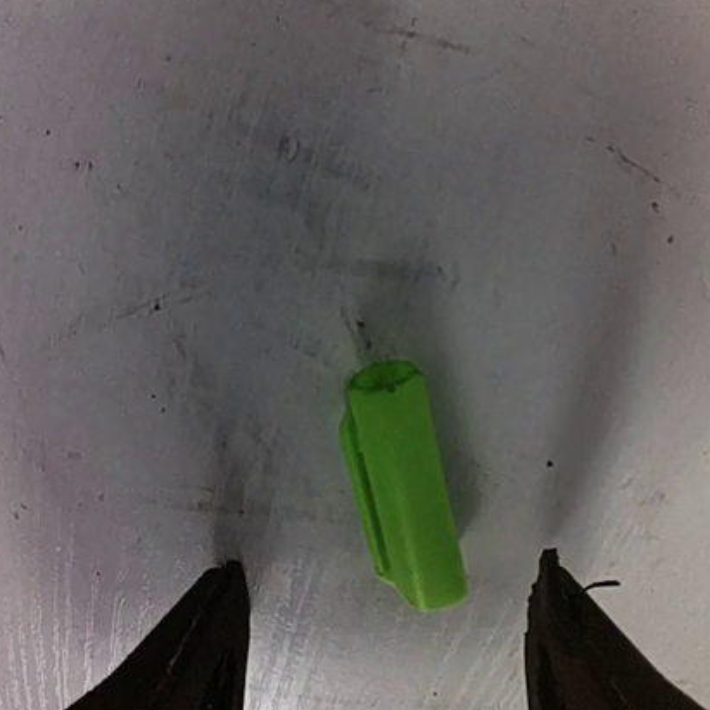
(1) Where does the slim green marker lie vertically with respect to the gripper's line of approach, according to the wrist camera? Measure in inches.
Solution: up: 1.2 inches
